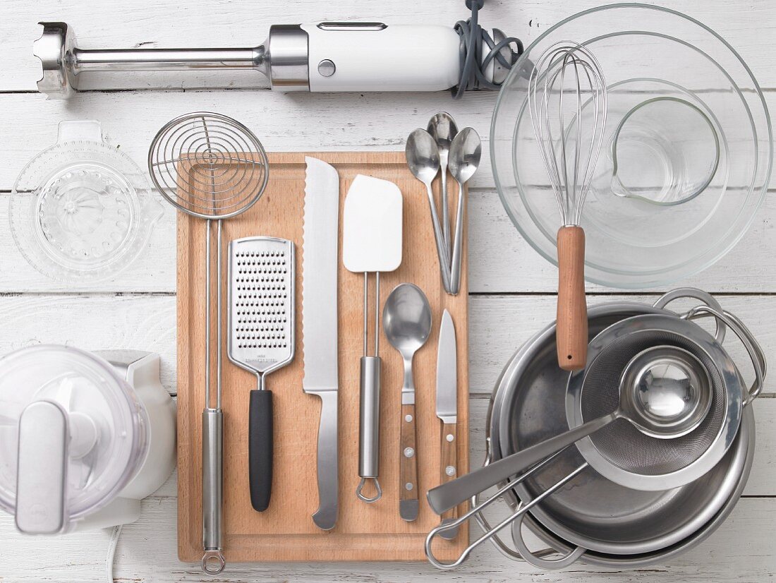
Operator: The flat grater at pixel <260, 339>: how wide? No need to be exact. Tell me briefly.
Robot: Maybe 53 mm.
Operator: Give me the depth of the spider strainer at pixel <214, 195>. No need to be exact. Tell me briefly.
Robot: Roughly 829 mm.
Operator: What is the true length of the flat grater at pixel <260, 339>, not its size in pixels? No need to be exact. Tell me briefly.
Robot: About 232 mm, I think.
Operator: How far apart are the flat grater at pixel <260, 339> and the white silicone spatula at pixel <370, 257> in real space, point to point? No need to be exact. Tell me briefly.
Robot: Around 116 mm, point to point.
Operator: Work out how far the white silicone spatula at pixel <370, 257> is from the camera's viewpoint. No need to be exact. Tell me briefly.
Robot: Depth: 812 mm.
